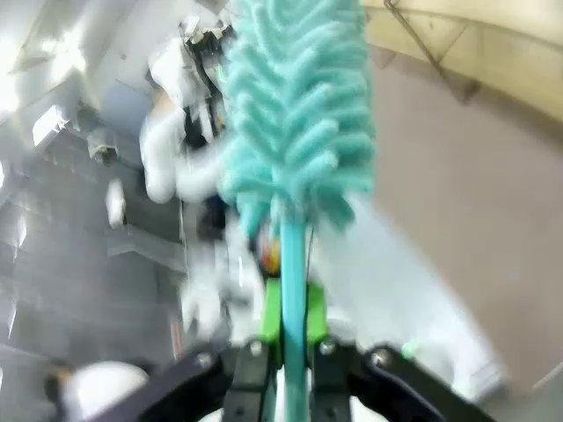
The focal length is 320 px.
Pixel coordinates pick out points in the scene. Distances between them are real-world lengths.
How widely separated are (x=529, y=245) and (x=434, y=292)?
1.003ft

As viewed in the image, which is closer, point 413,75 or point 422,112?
point 422,112

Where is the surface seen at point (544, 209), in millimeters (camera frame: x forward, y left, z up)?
(452, -492, 13)

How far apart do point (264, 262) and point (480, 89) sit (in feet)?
3.002

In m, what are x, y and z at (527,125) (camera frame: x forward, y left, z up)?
(0.515, -0.524, 0.195)

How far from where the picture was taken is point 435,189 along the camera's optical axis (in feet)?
2.190

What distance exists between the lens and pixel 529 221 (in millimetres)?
473

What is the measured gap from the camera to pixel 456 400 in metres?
0.069

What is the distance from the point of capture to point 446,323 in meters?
0.666

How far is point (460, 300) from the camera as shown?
541 millimetres

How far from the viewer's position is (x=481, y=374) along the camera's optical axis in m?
0.547

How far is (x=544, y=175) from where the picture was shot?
464 mm

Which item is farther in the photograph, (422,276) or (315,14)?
(422,276)

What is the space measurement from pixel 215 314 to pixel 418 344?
0.827 meters

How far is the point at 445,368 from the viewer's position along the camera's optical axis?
1.991 ft

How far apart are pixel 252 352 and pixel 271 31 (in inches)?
4.67

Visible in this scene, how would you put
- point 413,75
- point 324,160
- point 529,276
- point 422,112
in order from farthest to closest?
point 413,75, point 422,112, point 529,276, point 324,160
